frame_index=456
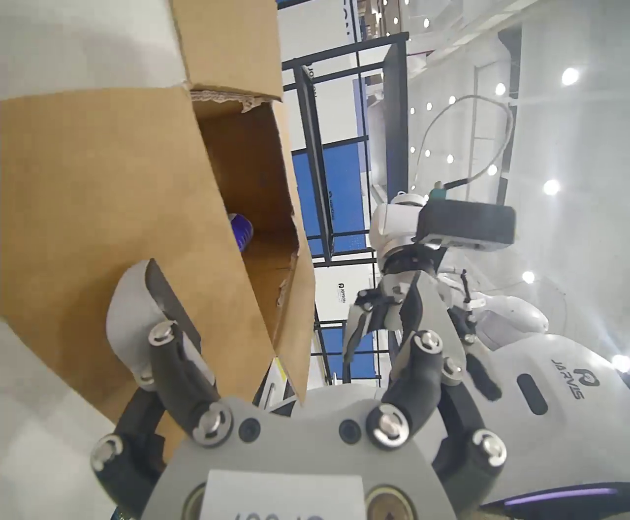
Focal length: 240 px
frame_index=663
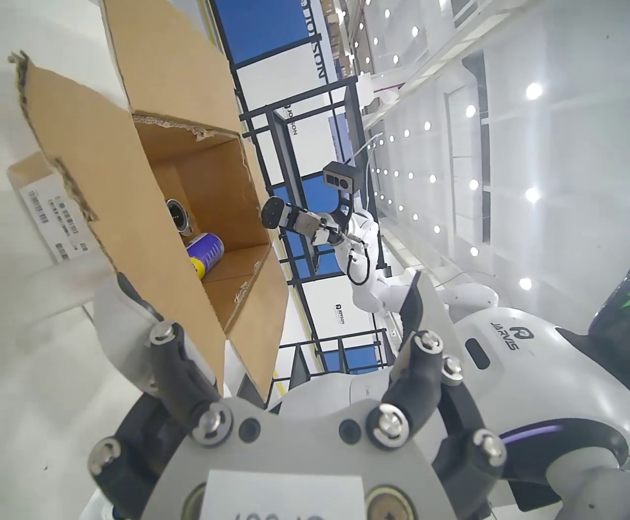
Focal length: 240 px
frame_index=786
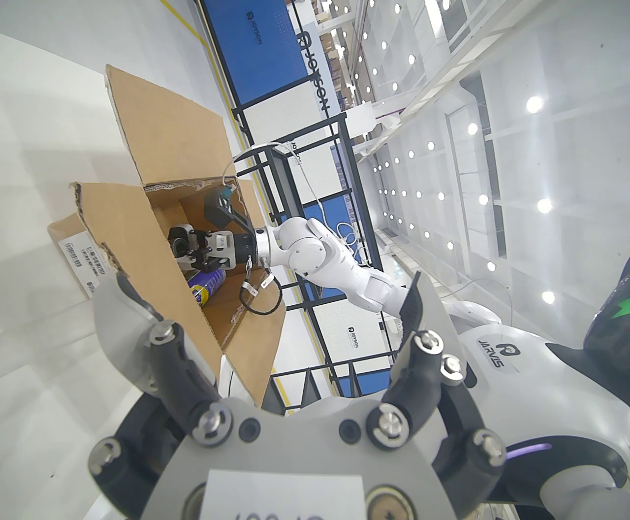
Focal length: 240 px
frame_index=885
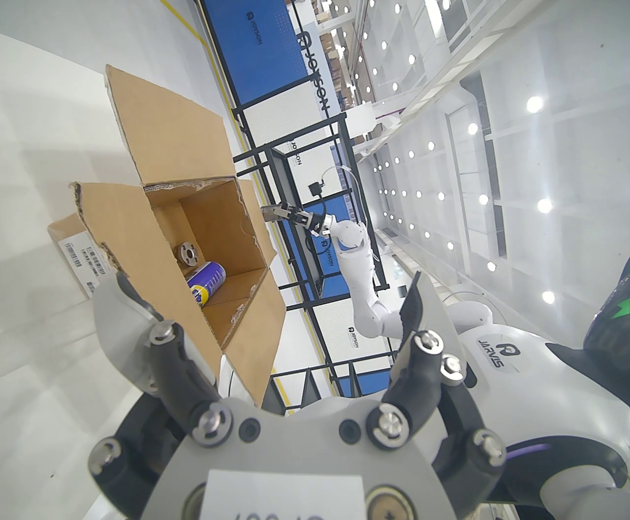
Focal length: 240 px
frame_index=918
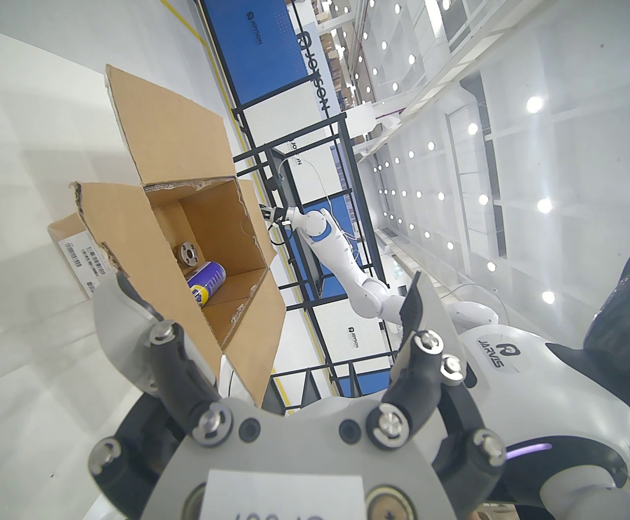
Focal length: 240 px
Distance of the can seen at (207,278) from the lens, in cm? 48.8 centimeters
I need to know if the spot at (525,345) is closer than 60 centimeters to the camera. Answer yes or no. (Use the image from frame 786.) yes
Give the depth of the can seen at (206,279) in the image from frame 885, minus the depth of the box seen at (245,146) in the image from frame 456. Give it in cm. 11.7 centimeters
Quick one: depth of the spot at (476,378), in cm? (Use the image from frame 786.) 37.7 centimeters
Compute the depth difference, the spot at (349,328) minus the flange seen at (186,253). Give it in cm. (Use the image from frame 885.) 307.9 centimeters
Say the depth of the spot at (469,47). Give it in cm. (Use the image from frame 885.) 323.7 centimeters
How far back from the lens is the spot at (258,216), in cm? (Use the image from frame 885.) 62.9 centimeters
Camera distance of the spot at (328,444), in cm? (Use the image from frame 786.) 5.4 centimeters
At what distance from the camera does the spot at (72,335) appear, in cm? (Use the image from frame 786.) 28.1 centimeters
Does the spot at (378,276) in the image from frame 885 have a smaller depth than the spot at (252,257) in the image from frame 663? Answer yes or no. no
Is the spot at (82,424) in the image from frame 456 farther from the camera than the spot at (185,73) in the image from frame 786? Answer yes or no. no
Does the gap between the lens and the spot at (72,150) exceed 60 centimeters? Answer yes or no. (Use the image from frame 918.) no
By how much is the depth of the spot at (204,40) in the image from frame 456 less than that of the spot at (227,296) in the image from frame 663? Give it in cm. 22.5 centimeters
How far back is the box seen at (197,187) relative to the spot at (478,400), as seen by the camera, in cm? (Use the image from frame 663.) 13.1 centimeters
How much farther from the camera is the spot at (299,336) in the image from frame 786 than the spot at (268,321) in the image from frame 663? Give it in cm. 280.3 centimeters
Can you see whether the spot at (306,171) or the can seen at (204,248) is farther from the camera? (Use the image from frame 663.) the spot at (306,171)
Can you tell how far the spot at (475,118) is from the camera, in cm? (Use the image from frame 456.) 406.2 centimeters
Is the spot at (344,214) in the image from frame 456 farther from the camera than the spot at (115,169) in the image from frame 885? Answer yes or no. yes
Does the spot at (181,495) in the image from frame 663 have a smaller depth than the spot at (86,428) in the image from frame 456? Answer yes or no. yes
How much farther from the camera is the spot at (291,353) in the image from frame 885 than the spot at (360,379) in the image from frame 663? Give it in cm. 228.7 centimeters
